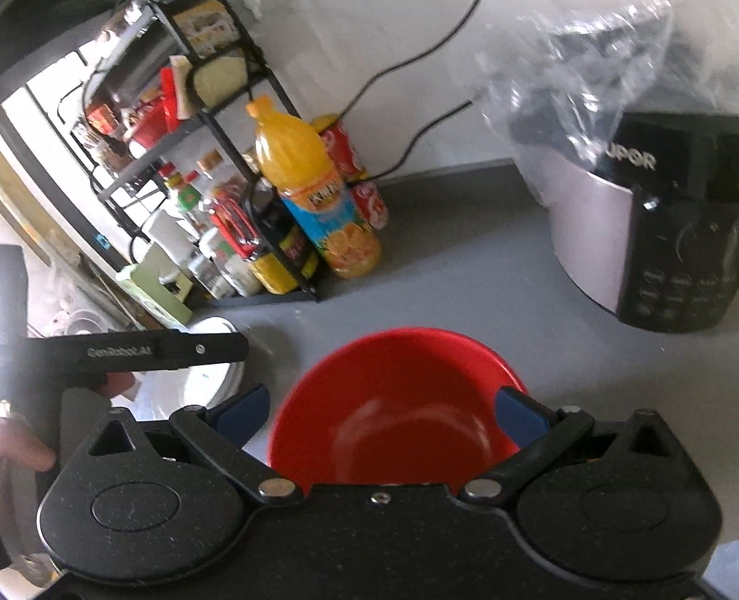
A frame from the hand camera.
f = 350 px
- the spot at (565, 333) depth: 32.9 centimetres
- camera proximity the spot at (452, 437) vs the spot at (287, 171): The spot at (452, 437)
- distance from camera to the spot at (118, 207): 97.5 centimetres
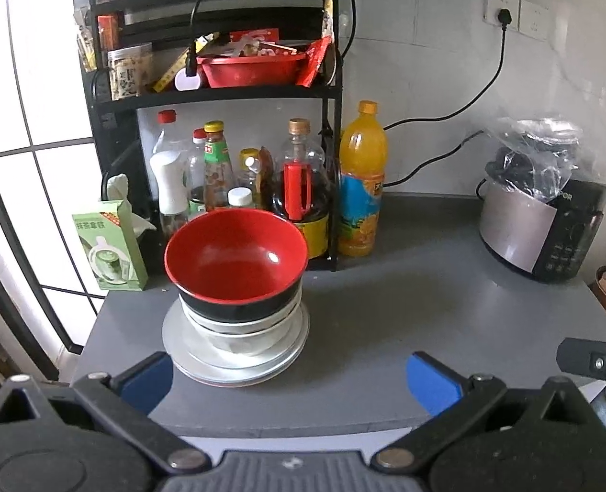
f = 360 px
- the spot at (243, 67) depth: 48.9 centimetres
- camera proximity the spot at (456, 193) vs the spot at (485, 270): The spot at (485, 270)
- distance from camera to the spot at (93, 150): 78.6 centimetres
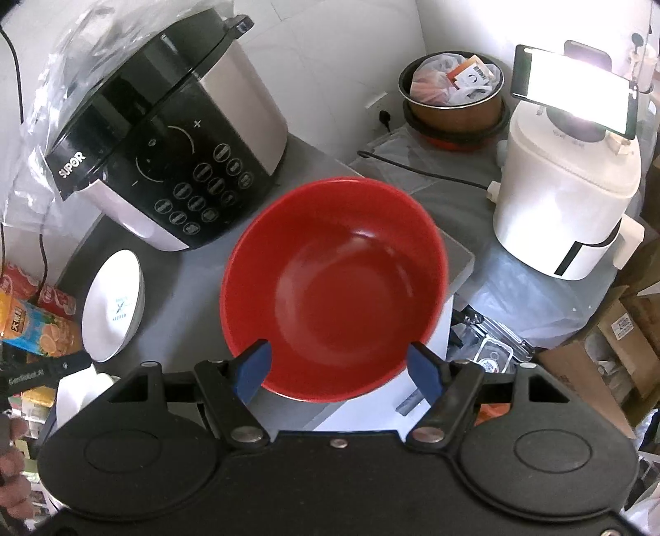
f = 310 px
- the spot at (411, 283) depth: 22.9 centimetres
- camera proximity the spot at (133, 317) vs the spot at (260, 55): The spot at (133, 317)
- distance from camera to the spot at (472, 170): 57.1 centimetres
